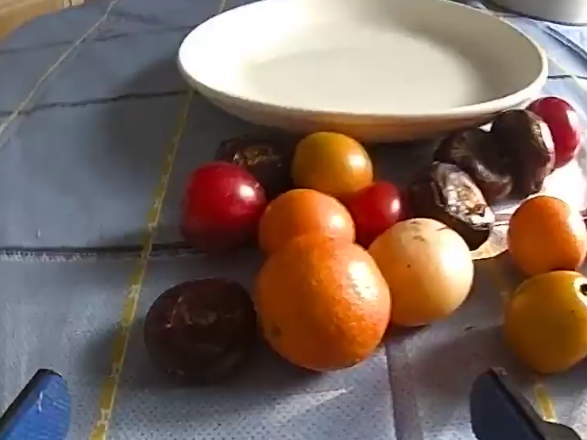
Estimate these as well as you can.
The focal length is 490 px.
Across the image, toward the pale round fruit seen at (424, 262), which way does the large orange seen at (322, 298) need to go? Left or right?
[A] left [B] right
B
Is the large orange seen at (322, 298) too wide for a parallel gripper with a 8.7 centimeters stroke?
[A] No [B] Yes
A
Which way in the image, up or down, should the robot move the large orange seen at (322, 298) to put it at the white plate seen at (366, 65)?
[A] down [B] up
B
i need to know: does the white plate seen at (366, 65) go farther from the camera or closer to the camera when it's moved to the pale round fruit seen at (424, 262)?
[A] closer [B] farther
A
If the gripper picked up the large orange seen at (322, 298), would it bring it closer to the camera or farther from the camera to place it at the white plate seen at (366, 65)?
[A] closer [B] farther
B
